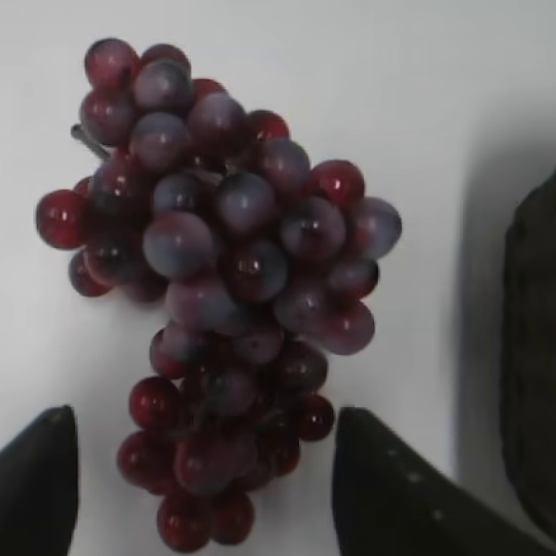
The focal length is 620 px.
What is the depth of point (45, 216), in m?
0.203
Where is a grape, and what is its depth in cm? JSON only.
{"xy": [312, 229], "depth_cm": 19.0}
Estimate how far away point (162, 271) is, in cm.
18.7
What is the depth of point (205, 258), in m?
0.187
